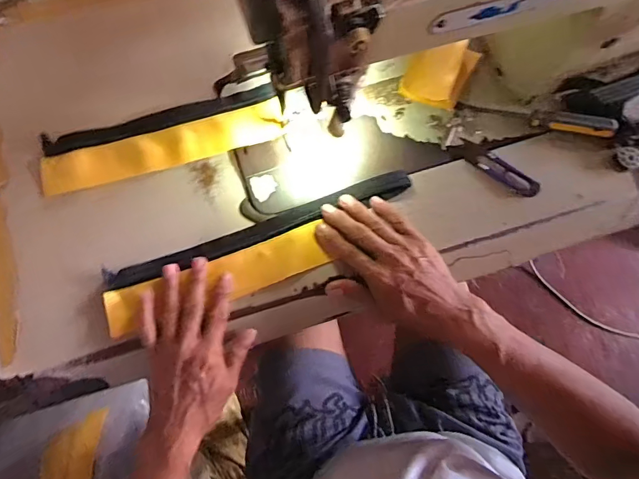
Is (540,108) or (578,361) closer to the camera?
(540,108)

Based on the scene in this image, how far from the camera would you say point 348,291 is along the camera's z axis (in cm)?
44.8

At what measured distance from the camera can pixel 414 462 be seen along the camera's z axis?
0.420 meters

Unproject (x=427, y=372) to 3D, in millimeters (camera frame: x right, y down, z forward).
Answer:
(147, 183, 602)

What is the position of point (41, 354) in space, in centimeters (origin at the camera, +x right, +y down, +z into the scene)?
(-29.0, 12.0, 43.0)

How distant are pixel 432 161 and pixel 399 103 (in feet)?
0.264

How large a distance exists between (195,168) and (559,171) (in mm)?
408

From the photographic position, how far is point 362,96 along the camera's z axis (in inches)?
20.53

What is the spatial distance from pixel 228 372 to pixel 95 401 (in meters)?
0.510

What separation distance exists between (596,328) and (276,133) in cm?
119.7

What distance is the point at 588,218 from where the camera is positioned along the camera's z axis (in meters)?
0.502

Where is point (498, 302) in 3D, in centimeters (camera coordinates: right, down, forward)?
(50.3, 17.9, 125.1)

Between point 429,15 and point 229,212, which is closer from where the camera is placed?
point 429,15

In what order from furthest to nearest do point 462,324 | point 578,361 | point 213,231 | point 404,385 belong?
point 578,361, point 404,385, point 213,231, point 462,324

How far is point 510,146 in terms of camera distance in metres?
0.502

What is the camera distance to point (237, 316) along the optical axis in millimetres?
442

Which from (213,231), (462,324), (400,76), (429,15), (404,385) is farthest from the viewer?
(404,385)

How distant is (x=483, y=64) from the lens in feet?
1.755

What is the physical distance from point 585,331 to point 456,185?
1.037 m

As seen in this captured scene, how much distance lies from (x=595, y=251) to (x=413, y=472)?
44.91 inches

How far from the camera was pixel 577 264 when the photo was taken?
50.49 inches

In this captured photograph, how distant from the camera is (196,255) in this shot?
45.3cm

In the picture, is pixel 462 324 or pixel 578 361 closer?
pixel 462 324
